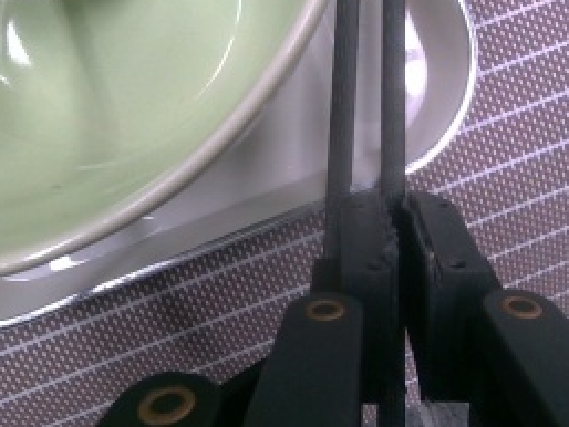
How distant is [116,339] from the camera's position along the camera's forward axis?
0.452ft

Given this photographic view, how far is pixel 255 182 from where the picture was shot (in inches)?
5.04

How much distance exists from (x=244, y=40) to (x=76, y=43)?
1.60 inches

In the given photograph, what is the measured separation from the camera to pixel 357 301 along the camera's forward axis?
0.237 ft

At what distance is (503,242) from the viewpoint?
132 mm

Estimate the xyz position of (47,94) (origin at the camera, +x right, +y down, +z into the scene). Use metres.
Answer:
(-0.056, -0.029, 0.123)

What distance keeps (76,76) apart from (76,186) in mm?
29

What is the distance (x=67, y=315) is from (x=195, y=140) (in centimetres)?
9.2

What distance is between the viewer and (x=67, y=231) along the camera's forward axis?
0.215 feet

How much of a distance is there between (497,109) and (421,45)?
1.06 inches

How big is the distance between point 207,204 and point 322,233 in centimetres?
3.1

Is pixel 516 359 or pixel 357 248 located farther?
pixel 357 248

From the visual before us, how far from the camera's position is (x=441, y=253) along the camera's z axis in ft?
0.255

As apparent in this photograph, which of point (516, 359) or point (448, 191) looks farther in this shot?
point (448, 191)

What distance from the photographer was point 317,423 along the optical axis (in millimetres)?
52

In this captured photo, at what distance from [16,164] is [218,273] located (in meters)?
0.053

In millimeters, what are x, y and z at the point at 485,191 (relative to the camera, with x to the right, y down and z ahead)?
(56, -6, 127)

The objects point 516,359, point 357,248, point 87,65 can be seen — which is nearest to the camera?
point 516,359

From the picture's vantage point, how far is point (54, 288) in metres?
0.132

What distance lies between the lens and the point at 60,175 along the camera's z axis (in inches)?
4.65

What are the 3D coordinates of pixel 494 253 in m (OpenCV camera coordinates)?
(0.061, 0.012, 0.133)

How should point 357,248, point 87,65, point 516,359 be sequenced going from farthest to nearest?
point 87,65 → point 357,248 → point 516,359

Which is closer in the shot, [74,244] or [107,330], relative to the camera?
[74,244]
